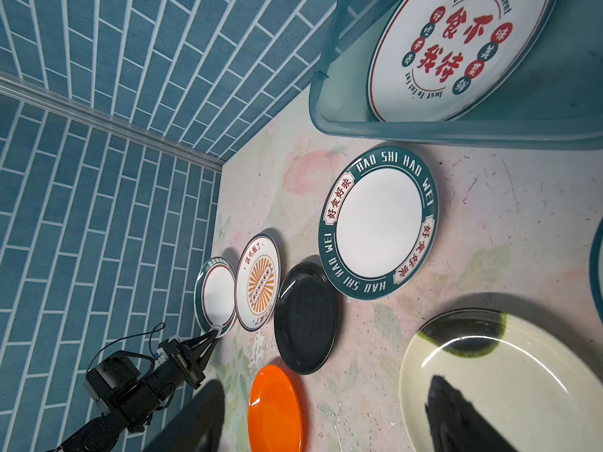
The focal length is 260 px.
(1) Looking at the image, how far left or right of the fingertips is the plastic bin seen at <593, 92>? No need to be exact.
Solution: 0.22 metres right
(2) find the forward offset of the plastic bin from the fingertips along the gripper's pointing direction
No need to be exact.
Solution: ~0.17 metres
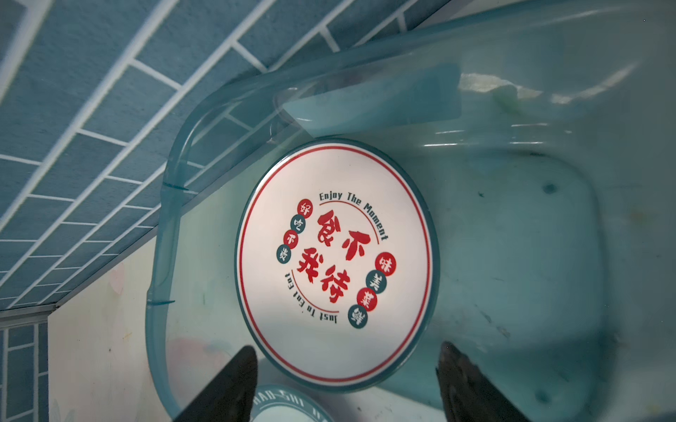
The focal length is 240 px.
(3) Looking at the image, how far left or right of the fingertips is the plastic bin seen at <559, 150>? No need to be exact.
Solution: 0.15 metres right
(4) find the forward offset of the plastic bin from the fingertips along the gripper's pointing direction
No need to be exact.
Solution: ~0.10 metres
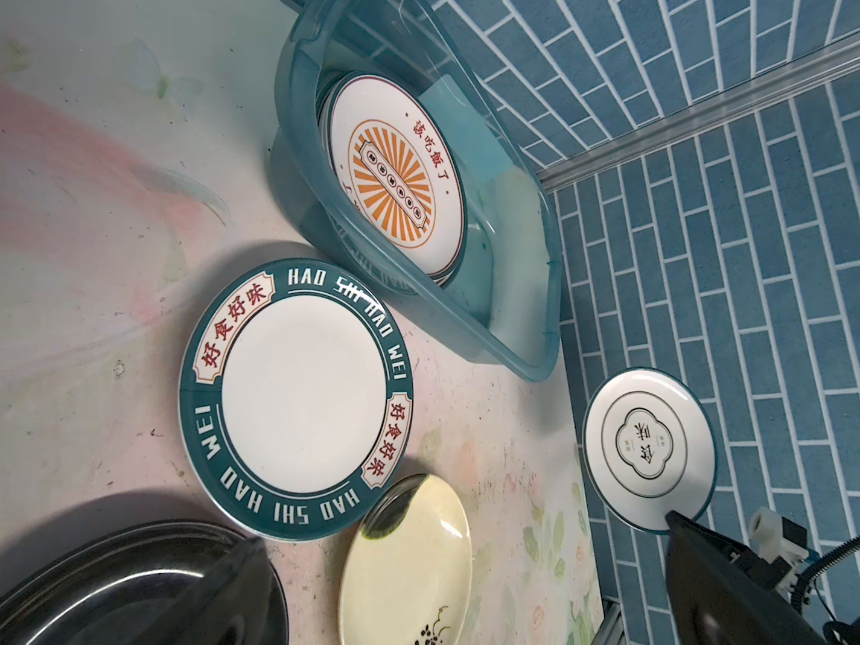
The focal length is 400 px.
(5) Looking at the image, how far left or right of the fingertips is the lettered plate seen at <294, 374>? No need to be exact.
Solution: 0.12 metres left
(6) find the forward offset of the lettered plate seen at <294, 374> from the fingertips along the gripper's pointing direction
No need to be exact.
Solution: ~0.19 metres
